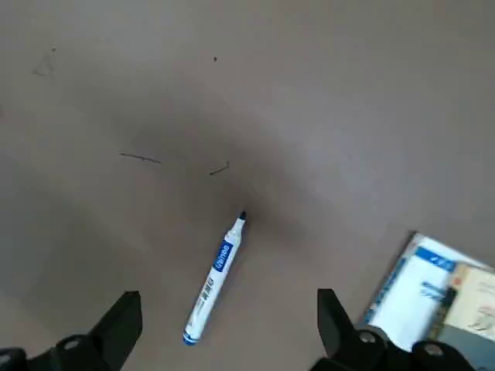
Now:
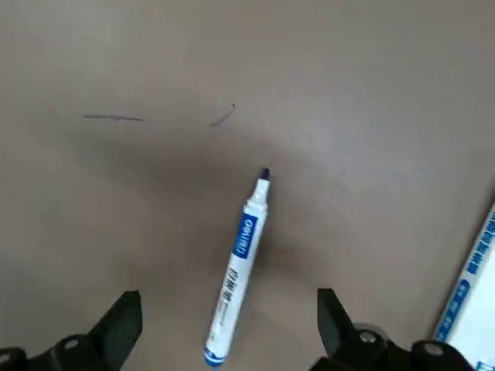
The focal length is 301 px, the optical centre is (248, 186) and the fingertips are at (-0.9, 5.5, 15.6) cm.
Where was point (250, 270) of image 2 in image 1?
[223, 280]
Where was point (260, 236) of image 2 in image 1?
[233, 257]
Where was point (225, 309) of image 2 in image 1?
[202, 305]
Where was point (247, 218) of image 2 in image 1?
[225, 244]
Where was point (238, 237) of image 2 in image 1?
[217, 256]
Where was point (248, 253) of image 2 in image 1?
[223, 269]
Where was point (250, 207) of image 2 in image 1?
[228, 237]
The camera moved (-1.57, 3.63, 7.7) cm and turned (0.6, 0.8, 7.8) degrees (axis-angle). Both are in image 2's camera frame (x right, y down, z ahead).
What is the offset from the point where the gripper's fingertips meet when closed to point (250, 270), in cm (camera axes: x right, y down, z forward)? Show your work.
Same point in image 1: (223, 280)
Lens distortion: small
With the camera's turn undone = (223, 280) rotated by (-0.6, -0.8, -7.8) degrees = (232, 286)
Parallax in x = 232 - 250 = -18 px
Pixels from centre = 232 - 248 = -16 px
Depth = (focal length * move right - pixels from centre * move ahead) / parallax = (301 * (-1.57) - (-16) * 7.7) / (-18) = (-472.57 - (-123.2)) / (-18) = -349.37 / (-18) = 19.4 cm
Right of the camera = (x - centre x) * depth / focal length = (250 - 248) * 19.4 / 301 = 0.1 cm
Down from the camera = (y - centre y) * depth / focal length = (270 - 186) * 19.4 / 301 = 5.4 cm
Offset = (right, down, depth) - fingertips = (0.1, 5.4, 19.4) - (-0.9, 5.5, 15.6) = (1.0, -0.1, 3.8) cm
Between the fingers? no
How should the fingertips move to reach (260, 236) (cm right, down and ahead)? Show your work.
Same point in image 1: (233, 257)
Lens distortion: small
With the camera's turn undone = (233, 257) rotated by (-0.6, -0.8, -7.8) degrees = (239, 262)
Parallax in y = 262 - 236 = 26 px
Pixels from centre = 262 - 186 = 76 px
Depth = (focal length * move down - pixels from centre * move ahead) / parallax = (301 * 3.63 - 76 * 7.7) / 26 = (1092.63 - 585.2) / 26 = 507.43 / 26 = 19.5 cm
Right of the camera = (x - centre x) * depth / focal length = (260 - 248) * 19.5 / 301 = 0.8 cm
Down from the camera = (y - centre y) * depth / focal length = (236 - 186) * 19.5 / 301 = 3.2 cm
Offset = (right, down, depth) - fingertips = (0.8, 3.2, 19.5) - (-0.9, 5.5, 15.6) = (1.7, -2.3, 3.9) cm
Between the fingers? no
